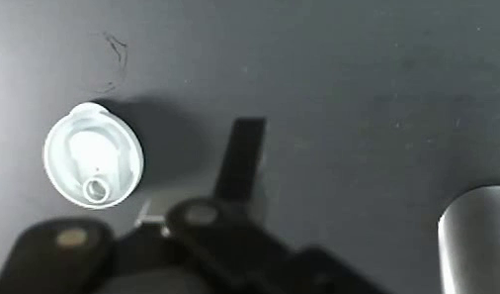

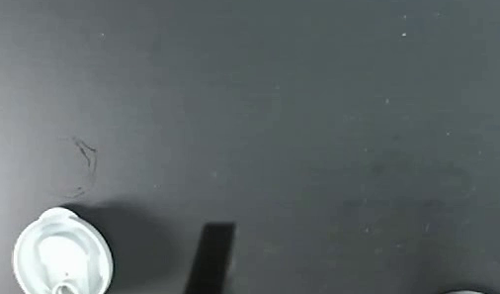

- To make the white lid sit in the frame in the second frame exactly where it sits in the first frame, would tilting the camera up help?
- No
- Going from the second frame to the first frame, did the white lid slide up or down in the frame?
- Up
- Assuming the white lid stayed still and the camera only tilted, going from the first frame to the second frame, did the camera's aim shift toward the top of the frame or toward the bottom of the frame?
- Toward the top of the frame
